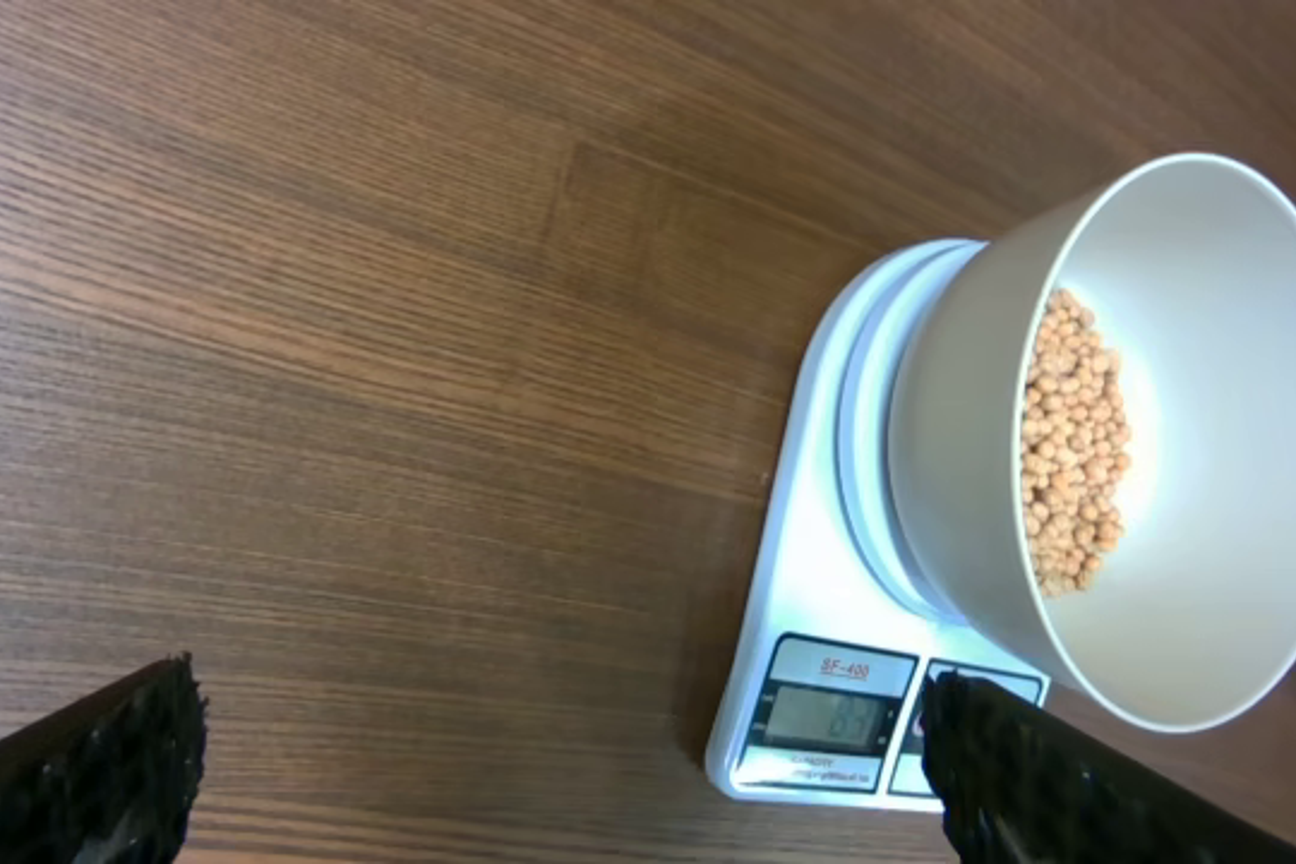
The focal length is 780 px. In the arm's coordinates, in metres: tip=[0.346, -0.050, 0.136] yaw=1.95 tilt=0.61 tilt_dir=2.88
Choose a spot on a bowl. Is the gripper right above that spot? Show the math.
Bowl: at (1182, 250)
Spot straight below the gripper: (389, 554)
Error right in the image ~ 0.252 m
Error up in the image ~ 0.103 m
Image right, in the arm's axes = (cos(yaw), sin(yaw)) = (cos(1.95), sin(1.95)) = (-0.370, 0.929)
Image up, in the arm's axes = (-sin(yaw), cos(yaw)) = (-0.929, -0.370)
Move = error right * image right + error up * image up = 0.252 * (-0.370, 0.929) + 0.103 * (-0.929, -0.370) = (-0.189, 0.196) m
New position = tip + move = (0.346, -0.050) + (-0.189, 0.196) = (0.157, 0.146) m
Distance to move = sqrt((-0.189)**2 + 0.196**2) = 0.272 m
Lined up (within 0.02 m)? 0.272 >= 0.02, so no
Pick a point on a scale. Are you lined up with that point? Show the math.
Scale: at (855, 632)
Spot straight below the gripper: (389, 554)
Error right in the image ~ 0.158 m
Error up in the image ~ -0.031 m
Image right, in the arm's axes = (cos(yaw), sin(yaw)) = (cos(1.95), sin(1.95)) = (-0.370, 0.929)
Image up, in the arm's axes = (-sin(yaw), cos(yaw)) = (-0.929, -0.370)
Move = error right * image right + error up * image up = 0.158 * (-0.370, 0.929) + (-0.031) * (-0.929, -0.370) = (-0.030, 0.158) m
New position = tip + move = (0.346, -0.050) + (-0.030, 0.158) = (0.316, 0.108) m
Distance to move = sqrt((-0.030)**2 + 0.158**2) = 0.161 m
Lined up (within 0.02 m)? 0.161 >= 0.02, so no
